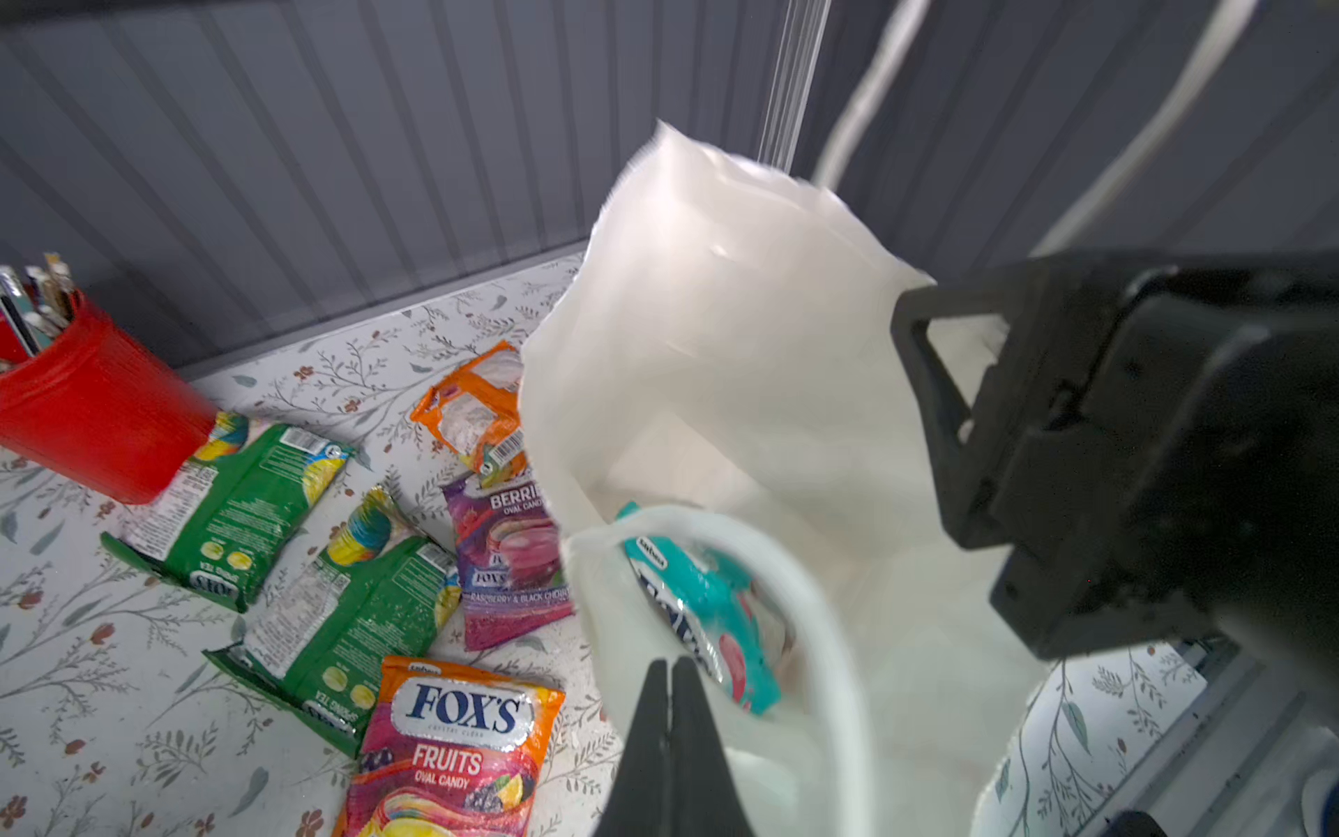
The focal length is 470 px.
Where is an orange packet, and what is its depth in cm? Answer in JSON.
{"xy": [462, 725], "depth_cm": 32.4}
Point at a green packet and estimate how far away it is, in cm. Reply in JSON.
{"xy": [216, 527], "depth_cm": 39.1}
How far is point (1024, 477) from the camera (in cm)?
9.6
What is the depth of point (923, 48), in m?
0.49
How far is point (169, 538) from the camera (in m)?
0.39
